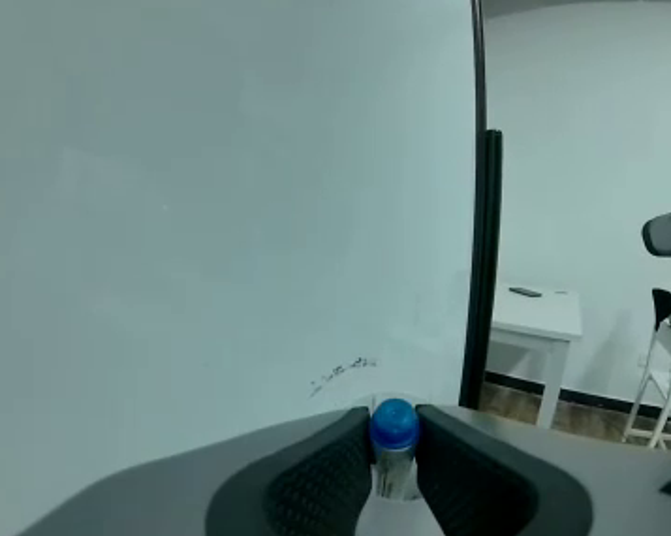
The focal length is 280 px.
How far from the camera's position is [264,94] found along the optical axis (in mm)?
105

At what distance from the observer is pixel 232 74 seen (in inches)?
3.75

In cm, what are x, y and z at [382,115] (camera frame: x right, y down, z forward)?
(2.5, -8.9, 15.3)

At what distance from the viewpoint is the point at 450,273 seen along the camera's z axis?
0.758ft

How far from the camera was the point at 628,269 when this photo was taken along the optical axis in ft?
3.50

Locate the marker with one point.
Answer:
(393,429)

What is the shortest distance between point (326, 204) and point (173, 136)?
0.07 m

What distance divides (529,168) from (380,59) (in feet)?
5.79

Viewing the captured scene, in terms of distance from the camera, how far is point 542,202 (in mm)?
1383

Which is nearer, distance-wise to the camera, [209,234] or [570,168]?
[209,234]

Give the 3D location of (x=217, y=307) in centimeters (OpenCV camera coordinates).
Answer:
(-4.4, 1.4, 10.5)

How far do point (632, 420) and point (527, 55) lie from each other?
228.1cm

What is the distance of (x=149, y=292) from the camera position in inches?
3.47

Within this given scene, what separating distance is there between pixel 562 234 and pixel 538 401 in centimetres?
105.6

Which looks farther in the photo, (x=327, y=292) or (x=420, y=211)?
(x=420, y=211)

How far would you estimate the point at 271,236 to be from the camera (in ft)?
0.39

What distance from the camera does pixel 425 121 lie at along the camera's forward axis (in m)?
0.18
